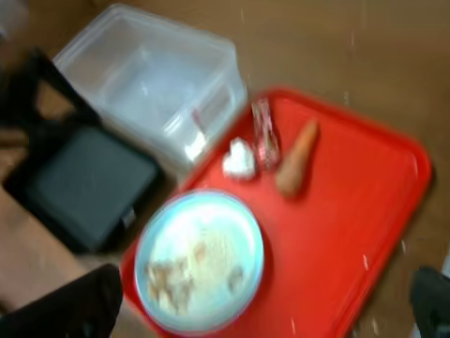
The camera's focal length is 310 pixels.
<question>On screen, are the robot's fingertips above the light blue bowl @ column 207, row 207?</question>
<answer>no</answer>
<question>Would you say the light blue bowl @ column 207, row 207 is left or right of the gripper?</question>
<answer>left</answer>
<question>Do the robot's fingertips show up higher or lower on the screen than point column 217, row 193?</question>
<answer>lower</answer>
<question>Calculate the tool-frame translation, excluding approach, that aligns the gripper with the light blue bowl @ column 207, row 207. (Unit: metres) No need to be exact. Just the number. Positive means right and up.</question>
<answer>(-0.09, -0.17)</answer>
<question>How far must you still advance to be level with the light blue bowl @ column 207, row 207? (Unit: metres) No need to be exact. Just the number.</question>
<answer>0.32</answer>
